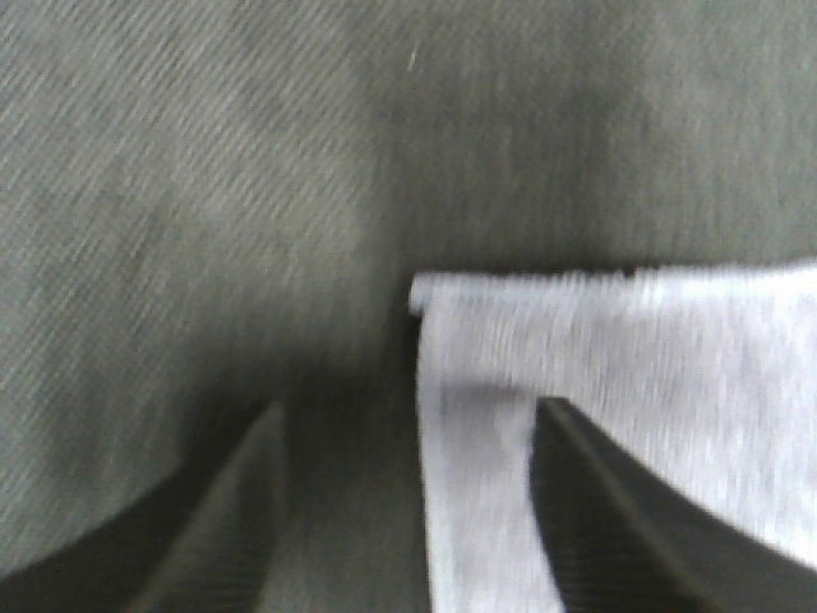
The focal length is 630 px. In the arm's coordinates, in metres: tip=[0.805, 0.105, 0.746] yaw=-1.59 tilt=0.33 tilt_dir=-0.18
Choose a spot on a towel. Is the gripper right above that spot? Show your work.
Towel: at (687, 363)
Going straight down, the gripper lands at: (401, 427)
Error right in the picture ≈ 0.061 m
Error up in the picture ≈ 0.015 m
Picture right, in the arm's axes = (cos(yaw), sin(yaw)) = (cos(-1.59), sin(-1.59)) = (-0.019, -1.000)
Picture up, in the arm's axes = (-sin(yaw), cos(yaw)) = (1.000, -0.019)
Move = error right · picture right + error up · picture up = 0.061 · (-0.019, -1.000) + 0.015 · (1.000, -0.019) = (0.014, -0.061) m
Goal = tip + move = (0.805, 0.105) + (0.014, -0.061) = (0.819, 0.044) m
Length of the move = √(0.014² + (-0.061)²) = 0.063 m
Lined up (within 0.02 m)? 0.063 ≥ 0.02, so no
